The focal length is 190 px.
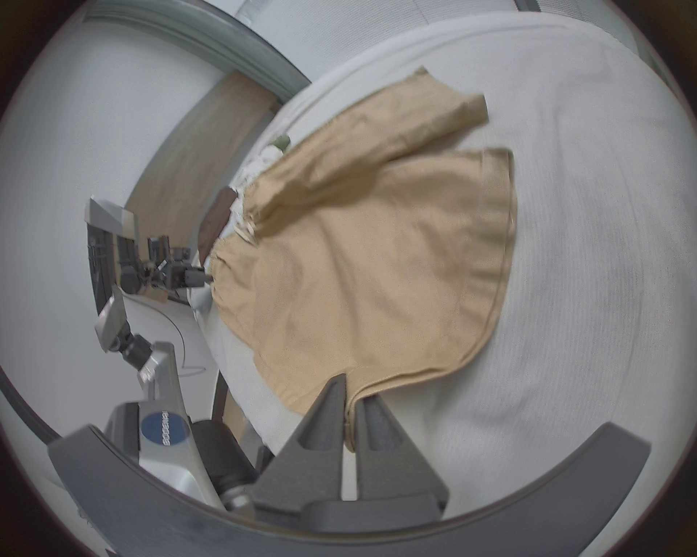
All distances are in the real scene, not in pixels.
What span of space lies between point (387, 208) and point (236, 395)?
32.3cm

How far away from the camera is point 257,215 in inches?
10.79

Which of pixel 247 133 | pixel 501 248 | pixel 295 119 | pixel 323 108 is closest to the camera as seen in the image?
pixel 501 248

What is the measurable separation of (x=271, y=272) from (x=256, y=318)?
0.223 ft

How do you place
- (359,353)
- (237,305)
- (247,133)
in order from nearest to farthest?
(359,353), (237,305), (247,133)

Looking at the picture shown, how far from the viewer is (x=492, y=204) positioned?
0.312ft

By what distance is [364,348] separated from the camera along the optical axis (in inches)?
4.91

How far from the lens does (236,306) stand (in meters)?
0.283

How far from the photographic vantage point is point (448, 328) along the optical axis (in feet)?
0.316

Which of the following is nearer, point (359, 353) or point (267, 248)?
point (359, 353)

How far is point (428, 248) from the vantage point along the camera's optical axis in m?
0.119

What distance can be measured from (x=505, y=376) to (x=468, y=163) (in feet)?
0.458

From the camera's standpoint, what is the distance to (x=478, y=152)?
0.346 feet

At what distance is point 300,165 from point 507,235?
226 mm

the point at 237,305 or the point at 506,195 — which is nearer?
the point at 506,195

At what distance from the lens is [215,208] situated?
572mm

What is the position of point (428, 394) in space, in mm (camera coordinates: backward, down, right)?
(-96, 69, 48)

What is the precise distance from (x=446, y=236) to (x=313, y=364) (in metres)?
0.142

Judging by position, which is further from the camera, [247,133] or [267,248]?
[247,133]

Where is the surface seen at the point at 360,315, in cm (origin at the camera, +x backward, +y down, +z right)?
(-13.6, 2.7, 0.9)

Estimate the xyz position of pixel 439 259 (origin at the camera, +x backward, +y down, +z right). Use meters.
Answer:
(-0.112, -0.013, 0.058)

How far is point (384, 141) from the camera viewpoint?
14.4 cm

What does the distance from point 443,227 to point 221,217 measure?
0.626 m
